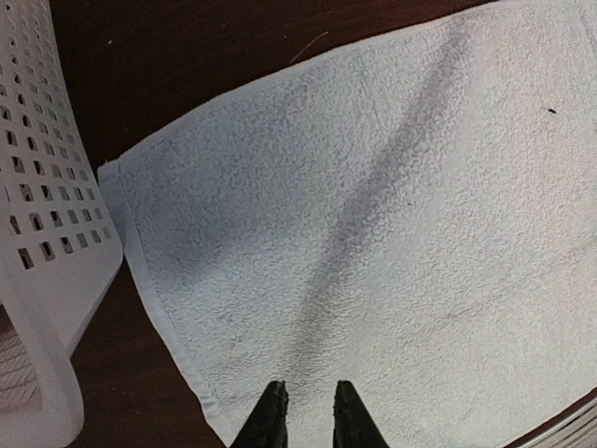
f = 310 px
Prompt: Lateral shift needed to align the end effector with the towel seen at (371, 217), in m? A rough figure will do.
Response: 0.03 meters right

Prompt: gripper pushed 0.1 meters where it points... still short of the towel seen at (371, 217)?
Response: No

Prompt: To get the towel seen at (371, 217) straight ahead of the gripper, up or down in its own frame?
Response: Up

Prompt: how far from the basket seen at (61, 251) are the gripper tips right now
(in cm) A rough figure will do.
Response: Approximately 10 centimeters

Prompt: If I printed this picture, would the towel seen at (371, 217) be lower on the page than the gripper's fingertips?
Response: No

